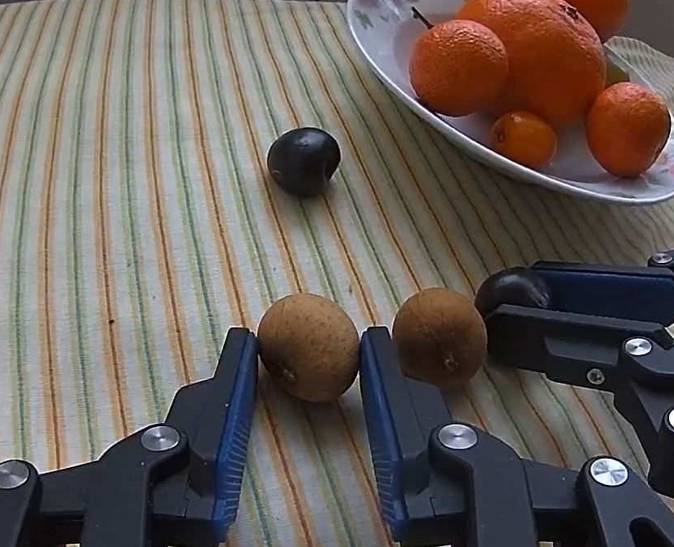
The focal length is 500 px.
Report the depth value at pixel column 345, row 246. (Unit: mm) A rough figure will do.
162 mm
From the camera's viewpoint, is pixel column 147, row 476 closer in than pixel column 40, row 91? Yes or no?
yes
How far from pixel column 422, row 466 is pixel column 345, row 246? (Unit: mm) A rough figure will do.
93 mm
